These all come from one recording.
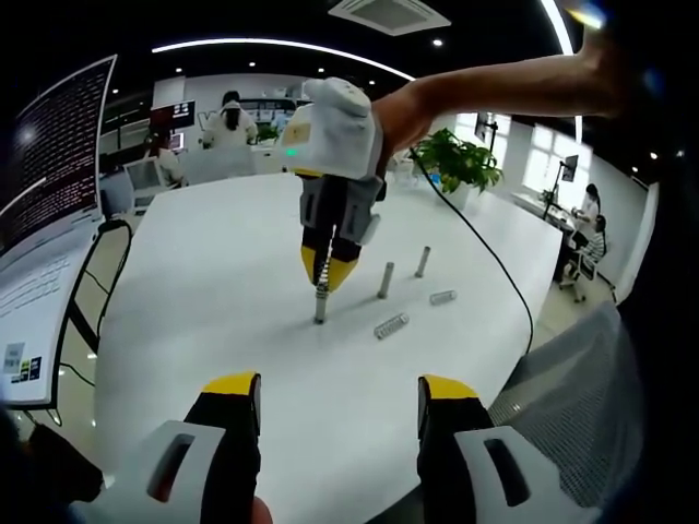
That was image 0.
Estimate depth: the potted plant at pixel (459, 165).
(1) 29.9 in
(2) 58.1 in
(1)
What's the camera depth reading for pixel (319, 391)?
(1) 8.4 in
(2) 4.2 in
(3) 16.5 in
(1)
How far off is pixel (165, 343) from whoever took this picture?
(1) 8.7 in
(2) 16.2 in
(1)
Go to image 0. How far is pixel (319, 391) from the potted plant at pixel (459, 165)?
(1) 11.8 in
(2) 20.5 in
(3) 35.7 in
(3)
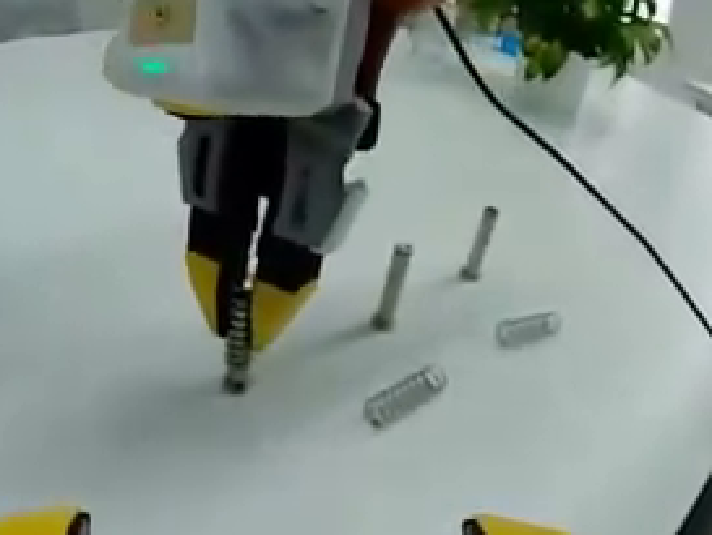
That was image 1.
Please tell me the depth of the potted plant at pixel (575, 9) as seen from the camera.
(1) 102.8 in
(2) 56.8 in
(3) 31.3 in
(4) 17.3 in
(3)
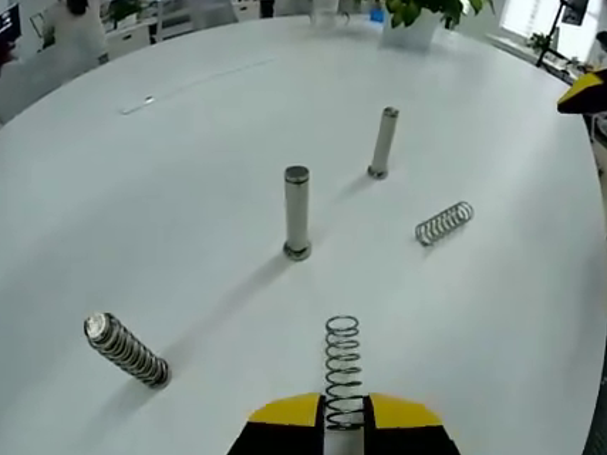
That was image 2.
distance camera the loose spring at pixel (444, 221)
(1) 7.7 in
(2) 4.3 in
(1)
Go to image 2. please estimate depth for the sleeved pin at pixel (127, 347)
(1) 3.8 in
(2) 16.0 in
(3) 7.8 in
(1)
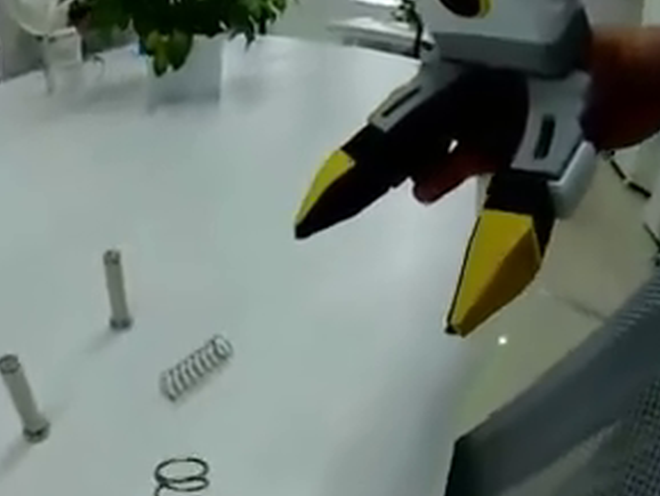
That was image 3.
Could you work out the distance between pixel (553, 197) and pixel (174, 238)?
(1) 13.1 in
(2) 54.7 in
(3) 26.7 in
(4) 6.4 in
(1)
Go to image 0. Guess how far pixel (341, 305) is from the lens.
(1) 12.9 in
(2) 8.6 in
(1)
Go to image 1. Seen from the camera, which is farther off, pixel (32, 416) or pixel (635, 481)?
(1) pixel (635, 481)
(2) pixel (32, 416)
(1)
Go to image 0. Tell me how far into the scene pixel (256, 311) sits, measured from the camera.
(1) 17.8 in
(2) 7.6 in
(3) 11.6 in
(3)
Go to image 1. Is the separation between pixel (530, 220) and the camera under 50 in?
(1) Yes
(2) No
(1)
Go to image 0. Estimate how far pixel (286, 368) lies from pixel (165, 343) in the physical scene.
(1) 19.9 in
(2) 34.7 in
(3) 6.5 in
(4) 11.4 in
(3)
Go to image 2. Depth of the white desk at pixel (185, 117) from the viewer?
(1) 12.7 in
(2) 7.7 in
(1)
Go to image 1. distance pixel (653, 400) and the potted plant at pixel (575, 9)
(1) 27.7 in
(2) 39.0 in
(1)
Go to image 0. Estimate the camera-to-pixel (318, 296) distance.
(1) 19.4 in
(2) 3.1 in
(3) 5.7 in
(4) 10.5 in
(4)
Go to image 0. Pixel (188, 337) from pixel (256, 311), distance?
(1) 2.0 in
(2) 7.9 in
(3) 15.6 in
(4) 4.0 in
(4)
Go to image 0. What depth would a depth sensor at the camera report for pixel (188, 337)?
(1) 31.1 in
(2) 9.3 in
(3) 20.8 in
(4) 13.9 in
(2)
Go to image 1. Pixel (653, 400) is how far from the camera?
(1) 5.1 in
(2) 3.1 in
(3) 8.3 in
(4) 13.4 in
(4)
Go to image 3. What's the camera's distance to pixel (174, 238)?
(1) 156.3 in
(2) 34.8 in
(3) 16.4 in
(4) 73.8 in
(3)
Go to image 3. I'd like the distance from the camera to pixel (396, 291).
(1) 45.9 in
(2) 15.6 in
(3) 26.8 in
(2)
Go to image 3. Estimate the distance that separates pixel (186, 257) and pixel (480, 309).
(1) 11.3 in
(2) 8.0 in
(1)
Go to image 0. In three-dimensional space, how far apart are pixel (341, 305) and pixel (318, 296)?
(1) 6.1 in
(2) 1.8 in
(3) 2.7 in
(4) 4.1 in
(3)
